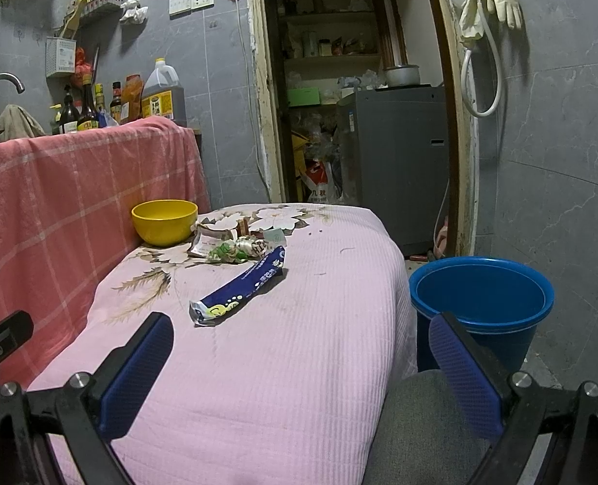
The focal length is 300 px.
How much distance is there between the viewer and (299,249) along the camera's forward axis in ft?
1.46

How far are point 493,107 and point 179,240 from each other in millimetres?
1009

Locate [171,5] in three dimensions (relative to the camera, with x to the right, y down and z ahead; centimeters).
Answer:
(-46.1, -85.2, 74.3)

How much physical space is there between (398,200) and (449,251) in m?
0.36

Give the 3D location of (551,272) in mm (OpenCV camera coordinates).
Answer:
(753, 98, 646)

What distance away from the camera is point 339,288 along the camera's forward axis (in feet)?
1.11

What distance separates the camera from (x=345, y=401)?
0.21 meters

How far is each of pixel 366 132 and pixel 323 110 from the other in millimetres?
846

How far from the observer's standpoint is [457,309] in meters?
0.57

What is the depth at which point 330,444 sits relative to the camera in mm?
173

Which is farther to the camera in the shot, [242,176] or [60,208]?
[242,176]

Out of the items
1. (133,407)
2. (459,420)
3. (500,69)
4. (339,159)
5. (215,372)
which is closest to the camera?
(133,407)

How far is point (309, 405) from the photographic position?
201 millimetres

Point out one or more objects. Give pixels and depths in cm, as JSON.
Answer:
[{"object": "grey trouser leg", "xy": [424, 447], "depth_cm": 16.5}, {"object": "blue bucket", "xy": [482, 301], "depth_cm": 53.9}]

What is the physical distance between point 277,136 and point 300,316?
0.82 metres

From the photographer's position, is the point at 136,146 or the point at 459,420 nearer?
the point at 459,420

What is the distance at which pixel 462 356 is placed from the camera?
83 millimetres

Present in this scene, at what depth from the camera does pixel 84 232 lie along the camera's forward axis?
39.0 cm
